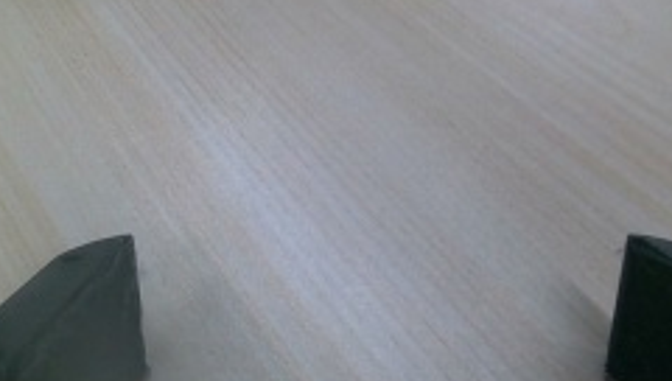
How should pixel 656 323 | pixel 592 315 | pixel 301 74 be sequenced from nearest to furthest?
pixel 656 323 → pixel 592 315 → pixel 301 74

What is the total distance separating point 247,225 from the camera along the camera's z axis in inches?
4.54

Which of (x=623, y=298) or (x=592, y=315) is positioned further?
(x=592, y=315)

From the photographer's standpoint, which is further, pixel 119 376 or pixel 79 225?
pixel 79 225

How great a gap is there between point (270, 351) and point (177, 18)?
85mm

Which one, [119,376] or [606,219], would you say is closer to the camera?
[119,376]

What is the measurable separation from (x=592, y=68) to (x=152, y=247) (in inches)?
4.00

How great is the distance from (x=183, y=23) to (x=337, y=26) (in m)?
0.036

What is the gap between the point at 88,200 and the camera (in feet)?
0.387

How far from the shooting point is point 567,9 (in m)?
0.148

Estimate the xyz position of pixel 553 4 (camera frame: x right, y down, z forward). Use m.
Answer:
(0.052, -0.044, 0.149)

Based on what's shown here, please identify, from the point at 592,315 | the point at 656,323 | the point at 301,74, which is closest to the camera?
the point at 656,323

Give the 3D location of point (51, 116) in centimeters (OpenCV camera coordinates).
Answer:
(-6.1, -1.6, 12.9)

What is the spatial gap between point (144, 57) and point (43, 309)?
84 mm

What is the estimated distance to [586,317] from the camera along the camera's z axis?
4.17 inches

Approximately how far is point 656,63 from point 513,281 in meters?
0.066

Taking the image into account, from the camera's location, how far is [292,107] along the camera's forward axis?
131 mm

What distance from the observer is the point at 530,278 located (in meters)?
0.110

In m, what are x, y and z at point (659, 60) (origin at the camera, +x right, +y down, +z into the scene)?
(0.072, -0.029, 0.139)

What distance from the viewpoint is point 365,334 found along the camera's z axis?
0.340 feet

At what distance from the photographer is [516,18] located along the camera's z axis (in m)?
0.146

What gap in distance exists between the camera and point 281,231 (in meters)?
0.115

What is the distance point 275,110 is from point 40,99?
51 millimetres
